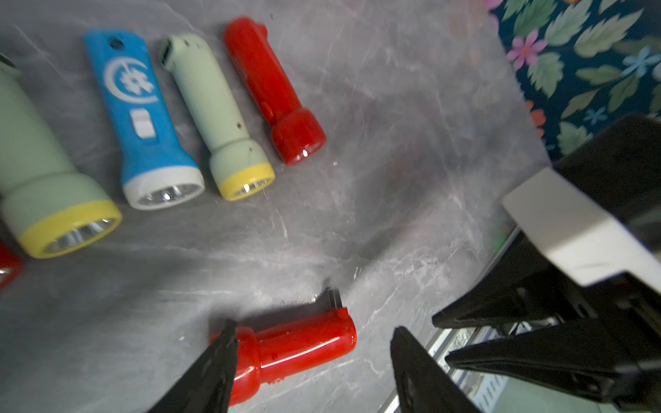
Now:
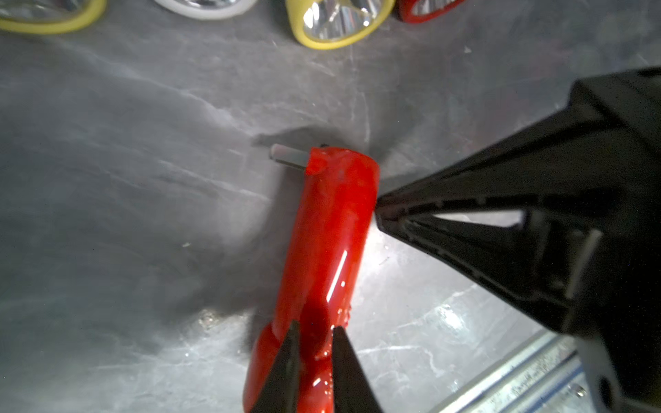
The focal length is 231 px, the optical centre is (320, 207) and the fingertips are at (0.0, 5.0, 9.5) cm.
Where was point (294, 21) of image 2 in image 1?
[225, 197]
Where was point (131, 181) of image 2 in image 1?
[142, 309]
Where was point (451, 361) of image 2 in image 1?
[386, 362]
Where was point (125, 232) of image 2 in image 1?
[142, 342]
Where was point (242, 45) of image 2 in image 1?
[197, 209]
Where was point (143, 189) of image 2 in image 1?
[150, 312]
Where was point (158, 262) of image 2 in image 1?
[165, 355]
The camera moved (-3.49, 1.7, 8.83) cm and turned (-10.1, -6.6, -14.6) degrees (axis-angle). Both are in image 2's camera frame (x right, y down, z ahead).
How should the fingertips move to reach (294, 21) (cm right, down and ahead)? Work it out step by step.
Match in image 1: (225, 197)
Lens distortion: small, but non-square pixels can throw off triangulation
Estimated depth ~ 9.8 cm
Right of the camera ~ -1.1 cm
Down from the camera ~ -7.4 cm
From the fingertips = (right, down, depth) - fingertips = (-1.1, -7.4, 9.8) - (0.0, 5.0, 9.5) = (-1.1, -12.4, 0.3) cm
Between the fingers? no
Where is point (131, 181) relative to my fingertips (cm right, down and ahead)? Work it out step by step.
Match in image 1: (142, 309)
Lens distortion: small
With the camera's turn undone = (142, 309) rotated by (10.1, 6.6, 14.6) degrees = (175, 220)
Shift in x = 175 - 131 = 44 px
Pixels from centre = 175 - 320 = -145 px
Depth = (focal length * move right - pixels from centre * move ahead) / shift = (231 * (-3.49) - (-145) * 8.83) / 44 = (-806.19 - (-1280.35)) / 44 = 474.16 / 44 = 10.8 cm
Right of the camera = (x - centre x) * depth / focal length = (131 - 320) * 10.8 / 231 = -8.8 cm
Down from the camera = (y - centre y) * depth / focal length = (181 - 207) * 10.8 / 231 = -1.2 cm
From the fingertips = (right, down, depth) - fingertips = (-8.8, -1.2, 10.8) - (0.0, 5.0, 9.5) = (-8.8, -6.2, 1.3) cm
Between the fingers? no
